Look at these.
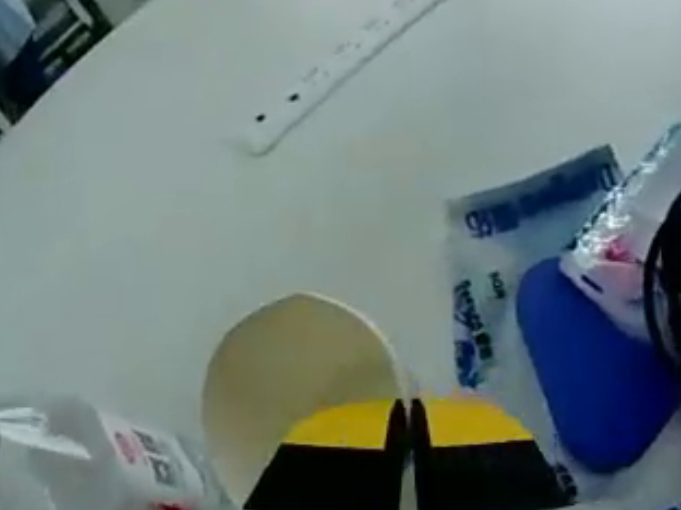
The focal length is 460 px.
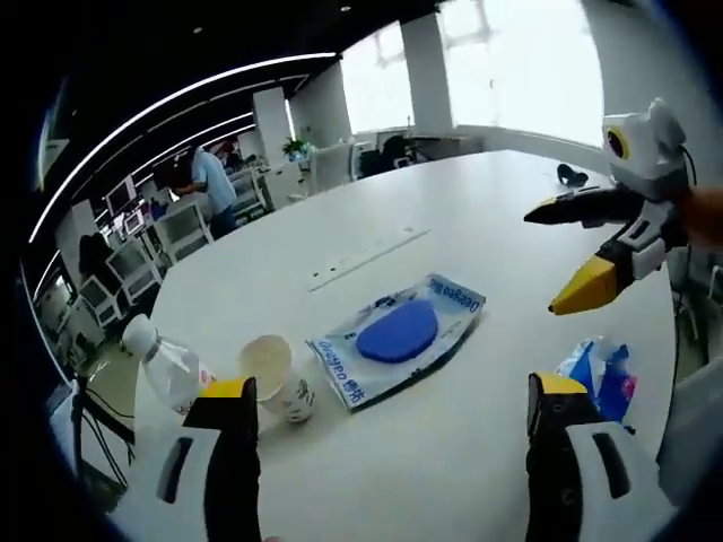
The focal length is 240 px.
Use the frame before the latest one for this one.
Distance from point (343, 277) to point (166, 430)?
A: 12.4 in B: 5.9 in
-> B
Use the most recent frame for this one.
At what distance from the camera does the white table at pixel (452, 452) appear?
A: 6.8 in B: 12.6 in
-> A
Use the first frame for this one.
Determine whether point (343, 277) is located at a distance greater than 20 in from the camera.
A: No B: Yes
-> A
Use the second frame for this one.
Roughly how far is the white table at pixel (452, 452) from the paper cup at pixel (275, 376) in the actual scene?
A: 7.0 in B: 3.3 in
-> A
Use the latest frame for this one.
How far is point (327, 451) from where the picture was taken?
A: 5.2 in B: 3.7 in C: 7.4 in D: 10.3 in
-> C
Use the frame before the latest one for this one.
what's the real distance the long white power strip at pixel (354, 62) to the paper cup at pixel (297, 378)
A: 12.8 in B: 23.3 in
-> A
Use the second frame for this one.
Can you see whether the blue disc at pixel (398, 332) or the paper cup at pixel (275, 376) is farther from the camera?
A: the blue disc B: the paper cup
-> A
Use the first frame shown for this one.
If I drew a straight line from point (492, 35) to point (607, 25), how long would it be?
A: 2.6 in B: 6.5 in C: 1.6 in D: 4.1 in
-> D
